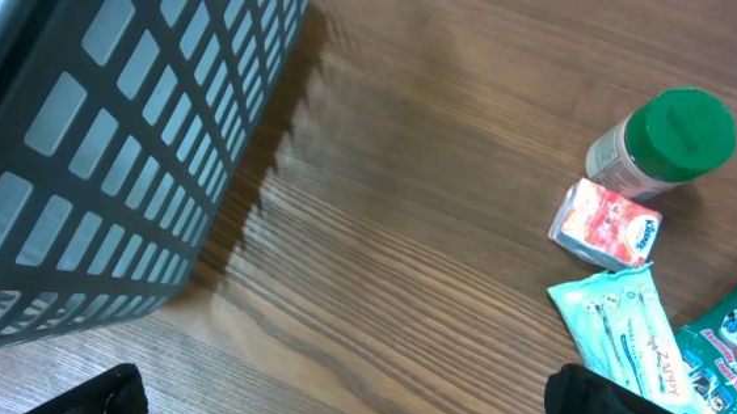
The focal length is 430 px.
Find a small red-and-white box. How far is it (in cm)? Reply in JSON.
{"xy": [605, 224], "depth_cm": 34.5}
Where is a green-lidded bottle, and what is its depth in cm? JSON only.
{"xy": [664, 135], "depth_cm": 30.1}
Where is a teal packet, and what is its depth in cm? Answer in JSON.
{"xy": [624, 326], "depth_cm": 32.4}
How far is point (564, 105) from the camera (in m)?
0.401
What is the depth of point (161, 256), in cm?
26.6
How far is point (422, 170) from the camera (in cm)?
38.5
